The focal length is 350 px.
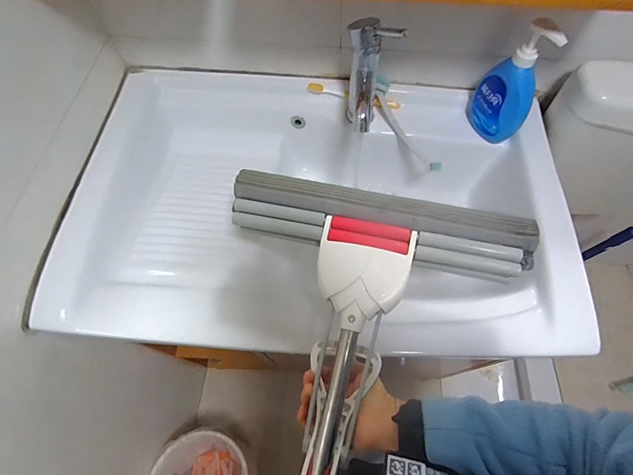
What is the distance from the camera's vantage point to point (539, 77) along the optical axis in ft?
2.18

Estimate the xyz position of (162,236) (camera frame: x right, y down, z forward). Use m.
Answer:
(-0.272, -0.001, 0.653)

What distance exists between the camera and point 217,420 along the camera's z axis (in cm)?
119.4

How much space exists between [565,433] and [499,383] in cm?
121.9

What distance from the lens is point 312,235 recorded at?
0.46m

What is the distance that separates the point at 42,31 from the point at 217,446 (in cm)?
100.8

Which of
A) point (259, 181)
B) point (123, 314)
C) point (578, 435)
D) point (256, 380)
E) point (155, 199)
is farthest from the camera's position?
point (256, 380)

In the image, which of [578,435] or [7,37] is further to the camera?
[7,37]

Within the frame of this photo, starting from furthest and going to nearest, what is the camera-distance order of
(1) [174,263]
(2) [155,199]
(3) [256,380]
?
(3) [256,380]
(2) [155,199]
(1) [174,263]

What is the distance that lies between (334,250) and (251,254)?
22.3 centimetres

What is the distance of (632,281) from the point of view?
1321 millimetres

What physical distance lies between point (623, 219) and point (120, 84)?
1.59 m

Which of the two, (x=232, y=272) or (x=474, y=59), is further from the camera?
(x=474, y=59)

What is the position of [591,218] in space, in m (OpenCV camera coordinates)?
(0.844, -0.059, 1.019)

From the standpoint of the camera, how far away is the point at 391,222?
0.44 meters

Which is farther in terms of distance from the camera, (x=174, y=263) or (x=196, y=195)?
(x=196, y=195)

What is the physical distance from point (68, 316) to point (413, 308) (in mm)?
538

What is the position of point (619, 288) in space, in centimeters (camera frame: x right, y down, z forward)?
(120.9, 20.5, 131.2)

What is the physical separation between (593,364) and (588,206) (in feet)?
1.93

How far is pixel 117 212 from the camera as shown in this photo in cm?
64.7

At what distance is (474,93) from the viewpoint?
67.6cm

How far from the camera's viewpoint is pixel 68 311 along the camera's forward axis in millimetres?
557

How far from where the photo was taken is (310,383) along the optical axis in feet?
1.36
